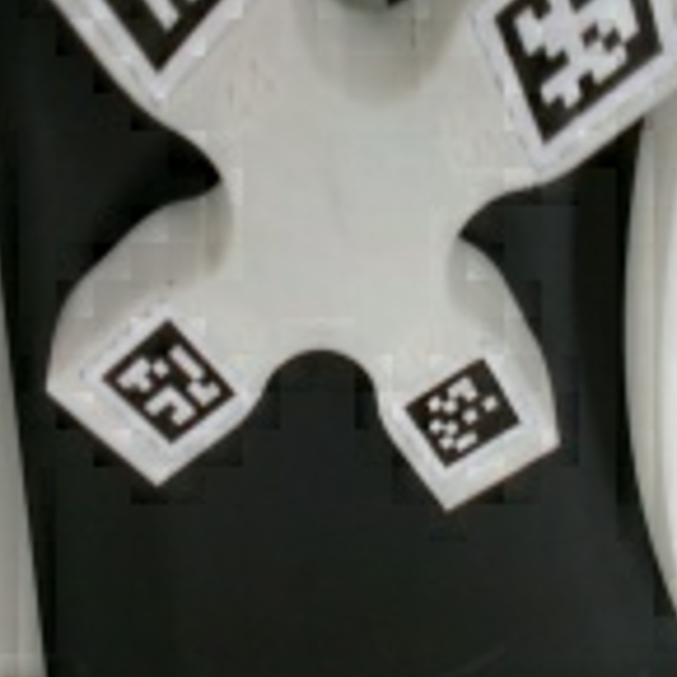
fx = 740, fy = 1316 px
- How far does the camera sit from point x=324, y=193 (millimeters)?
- Point x=324, y=193 sits about 131 mm away.
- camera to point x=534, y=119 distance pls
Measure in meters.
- Approximately 0.124 m.
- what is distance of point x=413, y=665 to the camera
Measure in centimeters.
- Maybe 20.4 cm.
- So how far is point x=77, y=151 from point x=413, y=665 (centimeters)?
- 11.5 cm
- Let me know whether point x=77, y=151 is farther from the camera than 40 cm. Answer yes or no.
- no
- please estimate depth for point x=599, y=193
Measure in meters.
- 0.179 m, roughly.
